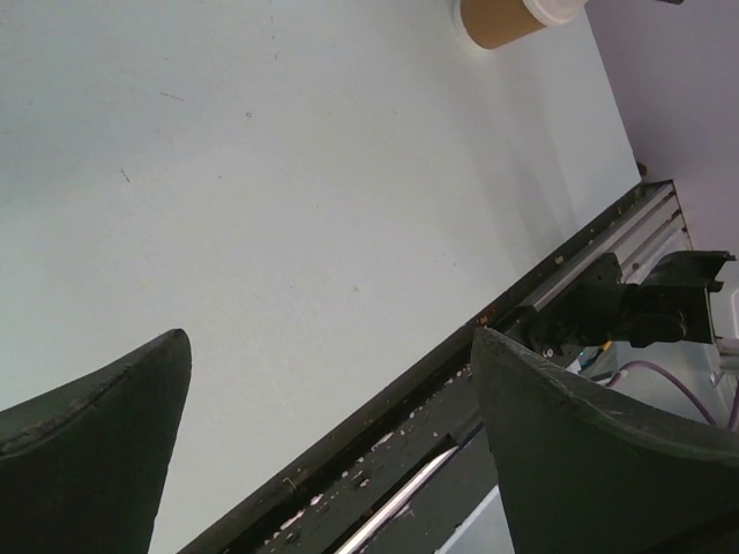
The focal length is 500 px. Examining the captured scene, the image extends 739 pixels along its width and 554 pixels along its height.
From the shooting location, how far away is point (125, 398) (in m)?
0.099

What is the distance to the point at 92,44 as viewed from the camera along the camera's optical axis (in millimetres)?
309

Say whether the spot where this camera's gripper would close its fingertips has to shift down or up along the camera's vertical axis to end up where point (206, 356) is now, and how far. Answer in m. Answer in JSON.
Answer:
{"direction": "down", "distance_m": 0.037}

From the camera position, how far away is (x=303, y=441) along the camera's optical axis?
0.378 meters

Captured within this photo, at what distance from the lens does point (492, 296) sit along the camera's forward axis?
1.697 ft

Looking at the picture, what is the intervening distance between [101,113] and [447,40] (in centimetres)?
34.5

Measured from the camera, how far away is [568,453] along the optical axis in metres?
0.091

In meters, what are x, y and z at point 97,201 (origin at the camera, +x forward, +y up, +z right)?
(0.305, 0.048, -0.174)

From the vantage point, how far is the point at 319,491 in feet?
1.260

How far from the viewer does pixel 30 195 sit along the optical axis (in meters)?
0.283

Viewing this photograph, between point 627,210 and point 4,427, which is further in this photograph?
point 627,210

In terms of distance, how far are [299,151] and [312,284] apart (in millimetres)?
107

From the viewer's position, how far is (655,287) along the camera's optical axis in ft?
1.575

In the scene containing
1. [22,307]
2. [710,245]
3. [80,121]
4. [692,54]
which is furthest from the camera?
[710,245]

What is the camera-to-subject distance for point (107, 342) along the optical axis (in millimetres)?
302

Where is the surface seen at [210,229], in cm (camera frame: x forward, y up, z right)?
(34.7, 3.4, -11.4)

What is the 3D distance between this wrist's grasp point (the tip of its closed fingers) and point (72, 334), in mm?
222

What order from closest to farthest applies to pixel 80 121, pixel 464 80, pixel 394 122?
pixel 80 121
pixel 394 122
pixel 464 80

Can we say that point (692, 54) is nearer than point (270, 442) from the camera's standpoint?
No

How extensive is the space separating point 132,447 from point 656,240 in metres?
0.770

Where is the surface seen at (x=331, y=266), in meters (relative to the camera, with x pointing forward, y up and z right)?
(0.405, 0.009, -0.031)

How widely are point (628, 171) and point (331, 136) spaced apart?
47.6 centimetres

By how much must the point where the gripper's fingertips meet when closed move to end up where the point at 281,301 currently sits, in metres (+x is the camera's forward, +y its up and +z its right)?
(0.227, -0.001, -0.056)

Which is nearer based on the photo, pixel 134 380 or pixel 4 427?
pixel 4 427

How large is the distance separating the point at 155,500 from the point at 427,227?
383 millimetres

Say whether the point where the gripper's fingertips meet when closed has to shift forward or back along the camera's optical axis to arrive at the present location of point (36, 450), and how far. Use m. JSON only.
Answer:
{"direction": "back", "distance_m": 0.080}

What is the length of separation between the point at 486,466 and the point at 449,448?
2.13 inches
